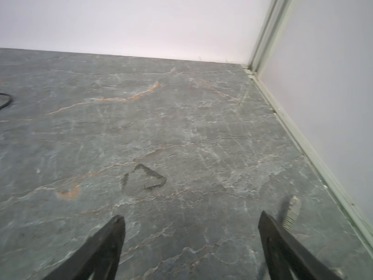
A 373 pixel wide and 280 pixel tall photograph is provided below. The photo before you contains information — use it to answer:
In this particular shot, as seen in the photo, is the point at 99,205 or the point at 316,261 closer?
the point at 316,261

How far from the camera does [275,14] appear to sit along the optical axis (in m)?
0.350

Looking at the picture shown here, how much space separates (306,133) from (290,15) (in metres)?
0.249

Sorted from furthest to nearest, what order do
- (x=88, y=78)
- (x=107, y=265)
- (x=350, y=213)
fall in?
(x=88, y=78), (x=350, y=213), (x=107, y=265)

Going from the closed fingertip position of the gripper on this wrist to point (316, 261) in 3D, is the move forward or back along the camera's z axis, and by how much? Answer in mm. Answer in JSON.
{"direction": "back", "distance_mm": 34}

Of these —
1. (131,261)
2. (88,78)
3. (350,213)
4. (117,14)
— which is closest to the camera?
(131,261)

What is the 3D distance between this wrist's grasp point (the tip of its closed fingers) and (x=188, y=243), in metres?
0.072

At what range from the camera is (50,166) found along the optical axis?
185 millimetres

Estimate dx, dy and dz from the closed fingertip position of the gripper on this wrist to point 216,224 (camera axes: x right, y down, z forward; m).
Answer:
(0.029, 0.035, 0.069)

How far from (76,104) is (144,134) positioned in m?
0.123

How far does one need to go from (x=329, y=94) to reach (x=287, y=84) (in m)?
0.100

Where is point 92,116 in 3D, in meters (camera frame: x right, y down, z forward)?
(-0.140, -0.033, 0.238)

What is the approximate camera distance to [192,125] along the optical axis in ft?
0.816

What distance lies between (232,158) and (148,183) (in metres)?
0.116

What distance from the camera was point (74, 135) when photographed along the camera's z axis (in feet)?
0.703

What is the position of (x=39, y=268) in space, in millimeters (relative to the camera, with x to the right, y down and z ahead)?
(-117, 96, 133)

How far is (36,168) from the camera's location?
182 millimetres

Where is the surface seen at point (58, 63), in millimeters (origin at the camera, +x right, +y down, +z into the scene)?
(-252, -143, 314)

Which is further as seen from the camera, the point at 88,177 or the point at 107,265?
the point at 88,177

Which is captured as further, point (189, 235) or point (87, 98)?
point (87, 98)

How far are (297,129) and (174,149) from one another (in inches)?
11.34

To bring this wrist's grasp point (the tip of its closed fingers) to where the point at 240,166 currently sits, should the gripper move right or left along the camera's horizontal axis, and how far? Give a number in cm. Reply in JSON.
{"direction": "right", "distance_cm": 7.2}

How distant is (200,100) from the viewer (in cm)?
29.1

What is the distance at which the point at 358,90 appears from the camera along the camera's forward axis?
22.8 centimetres

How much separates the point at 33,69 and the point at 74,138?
19.7cm

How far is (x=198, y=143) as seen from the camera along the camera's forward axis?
0.228 meters

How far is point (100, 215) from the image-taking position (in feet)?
0.525
